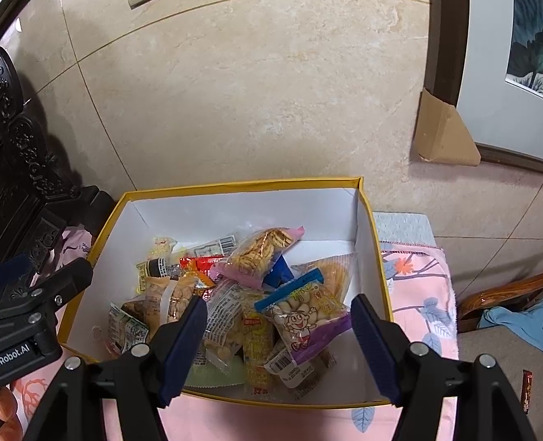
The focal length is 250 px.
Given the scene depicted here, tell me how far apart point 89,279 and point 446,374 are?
18.1 cm

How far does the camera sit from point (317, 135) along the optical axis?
0.32m

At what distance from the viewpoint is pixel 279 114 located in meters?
0.30

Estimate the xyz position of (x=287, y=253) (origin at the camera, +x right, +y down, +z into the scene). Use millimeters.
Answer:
(23, 46, 354)

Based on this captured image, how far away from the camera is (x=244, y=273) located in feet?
0.84

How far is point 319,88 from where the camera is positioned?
0.27 metres

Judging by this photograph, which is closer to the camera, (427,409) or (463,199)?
(427,409)

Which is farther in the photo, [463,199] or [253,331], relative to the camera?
[463,199]

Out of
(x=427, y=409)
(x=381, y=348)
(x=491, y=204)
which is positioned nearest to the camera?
(x=427, y=409)

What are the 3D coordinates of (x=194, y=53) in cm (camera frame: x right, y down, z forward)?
(-9.5, -20.4, 25.0)

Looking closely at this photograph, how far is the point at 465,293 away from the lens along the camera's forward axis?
1.895 ft

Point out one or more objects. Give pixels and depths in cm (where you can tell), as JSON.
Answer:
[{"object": "cartoon-printed packet", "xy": [304, 319], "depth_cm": 20.6}, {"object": "yellow-rimmed box", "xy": [374, 254]}]

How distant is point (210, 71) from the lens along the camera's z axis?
0.27 metres

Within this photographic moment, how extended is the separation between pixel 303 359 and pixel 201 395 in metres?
0.09

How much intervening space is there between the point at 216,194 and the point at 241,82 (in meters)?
0.14

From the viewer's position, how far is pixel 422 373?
0.06 metres

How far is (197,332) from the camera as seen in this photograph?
0.326 ft

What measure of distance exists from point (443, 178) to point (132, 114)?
0.49 metres
